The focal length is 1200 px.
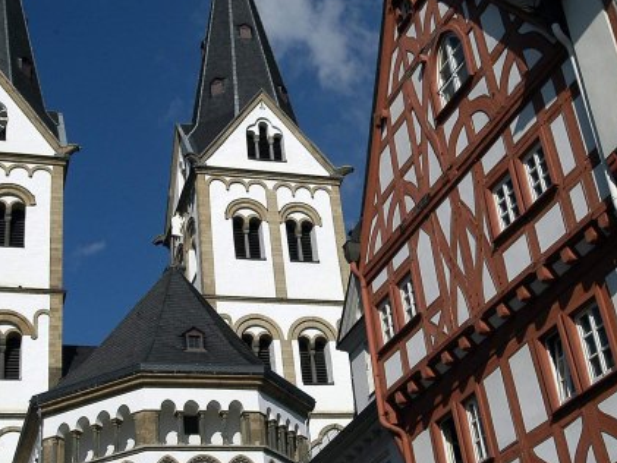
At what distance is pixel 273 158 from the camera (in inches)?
2007

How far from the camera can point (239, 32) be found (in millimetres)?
57069

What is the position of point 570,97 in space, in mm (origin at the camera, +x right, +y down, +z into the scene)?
(3450, -1768, 15575)

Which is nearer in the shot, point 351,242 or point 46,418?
point 351,242

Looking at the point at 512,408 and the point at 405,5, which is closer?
the point at 512,408

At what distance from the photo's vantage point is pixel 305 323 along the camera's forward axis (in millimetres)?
45458

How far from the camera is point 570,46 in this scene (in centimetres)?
1528

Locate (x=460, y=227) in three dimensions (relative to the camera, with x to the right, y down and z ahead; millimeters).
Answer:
(2293, -56, 17936)

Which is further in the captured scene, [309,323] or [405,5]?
[309,323]

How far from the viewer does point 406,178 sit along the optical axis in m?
19.9

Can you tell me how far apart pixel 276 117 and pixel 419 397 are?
113ft

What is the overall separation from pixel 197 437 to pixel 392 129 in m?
11.5

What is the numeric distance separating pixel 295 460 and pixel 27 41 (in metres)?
31.4

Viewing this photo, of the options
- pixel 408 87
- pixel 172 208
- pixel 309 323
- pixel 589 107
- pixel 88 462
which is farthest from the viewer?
pixel 172 208

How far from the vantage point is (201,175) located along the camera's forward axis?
48.9m

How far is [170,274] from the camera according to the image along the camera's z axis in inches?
1404

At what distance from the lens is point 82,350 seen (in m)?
46.5

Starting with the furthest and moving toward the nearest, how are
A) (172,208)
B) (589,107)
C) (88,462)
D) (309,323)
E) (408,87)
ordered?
(172,208)
(309,323)
(88,462)
(408,87)
(589,107)

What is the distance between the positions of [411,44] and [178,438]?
498 inches

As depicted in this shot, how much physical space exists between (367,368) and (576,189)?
34.9 ft

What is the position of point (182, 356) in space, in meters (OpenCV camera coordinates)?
(-3.10, 3.10, 29.95)

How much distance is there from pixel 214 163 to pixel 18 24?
1319 cm

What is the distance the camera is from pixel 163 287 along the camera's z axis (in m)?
34.8
